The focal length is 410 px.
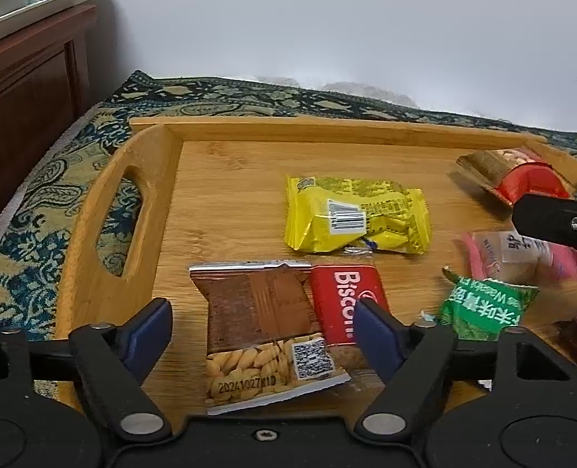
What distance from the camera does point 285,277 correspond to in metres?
0.176

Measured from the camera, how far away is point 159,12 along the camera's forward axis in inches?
17.35

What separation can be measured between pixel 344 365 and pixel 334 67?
420 millimetres

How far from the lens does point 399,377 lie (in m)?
0.077

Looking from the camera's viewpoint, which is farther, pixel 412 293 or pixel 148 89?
pixel 148 89

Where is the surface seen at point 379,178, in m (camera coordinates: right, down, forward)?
(0.064, -0.038, 0.282)

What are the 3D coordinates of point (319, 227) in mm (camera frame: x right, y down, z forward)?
(16, -3, 207)

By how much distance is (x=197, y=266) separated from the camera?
18.3 cm

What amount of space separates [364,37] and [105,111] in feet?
1.044

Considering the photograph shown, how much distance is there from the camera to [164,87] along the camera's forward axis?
1.384 ft

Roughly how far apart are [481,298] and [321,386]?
7.6 cm

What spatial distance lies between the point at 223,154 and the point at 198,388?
0.183 m

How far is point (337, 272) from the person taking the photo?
0.197 meters

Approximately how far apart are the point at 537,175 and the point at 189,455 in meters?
0.279

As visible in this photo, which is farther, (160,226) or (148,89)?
(148,89)

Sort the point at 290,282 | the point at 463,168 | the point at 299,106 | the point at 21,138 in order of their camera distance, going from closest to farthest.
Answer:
1. the point at 290,282
2. the point at 463,168
3. the point at 21,138
4. the point at 299,106

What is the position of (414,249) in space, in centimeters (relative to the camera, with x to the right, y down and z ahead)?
(6.5, 0.9, 20.8)

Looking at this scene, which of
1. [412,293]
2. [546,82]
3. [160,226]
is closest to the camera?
[412,293]

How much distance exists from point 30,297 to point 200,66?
15.22 inches

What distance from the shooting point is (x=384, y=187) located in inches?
9.68

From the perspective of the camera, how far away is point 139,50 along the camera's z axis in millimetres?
470

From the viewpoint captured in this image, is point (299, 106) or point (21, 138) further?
point (299, 106)

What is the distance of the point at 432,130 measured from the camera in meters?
0.321
